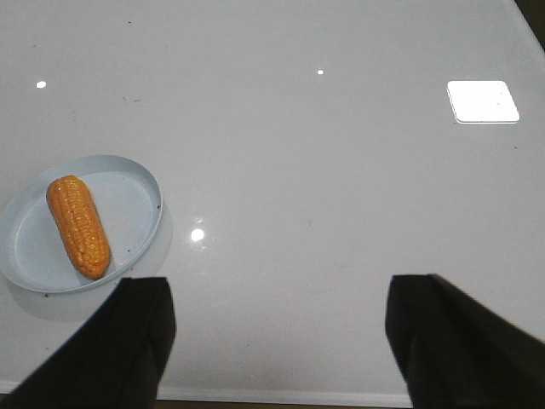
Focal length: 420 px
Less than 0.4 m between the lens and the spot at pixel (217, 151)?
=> Nope.
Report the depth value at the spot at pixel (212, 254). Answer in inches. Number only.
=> 18.0
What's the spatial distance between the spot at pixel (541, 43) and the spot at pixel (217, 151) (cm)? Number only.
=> 54.5
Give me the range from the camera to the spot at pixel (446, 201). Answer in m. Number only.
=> 0.483
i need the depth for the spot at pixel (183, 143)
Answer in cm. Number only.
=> 56.2
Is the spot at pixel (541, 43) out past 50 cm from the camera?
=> Yep.
